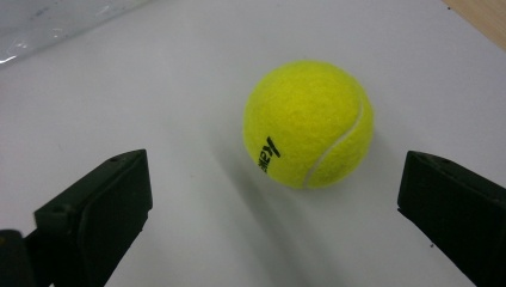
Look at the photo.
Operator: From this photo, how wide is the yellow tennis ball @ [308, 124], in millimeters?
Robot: Just about 58 millimeters.
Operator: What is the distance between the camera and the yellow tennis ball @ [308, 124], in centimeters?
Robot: Approximately 10.4 centimeters.
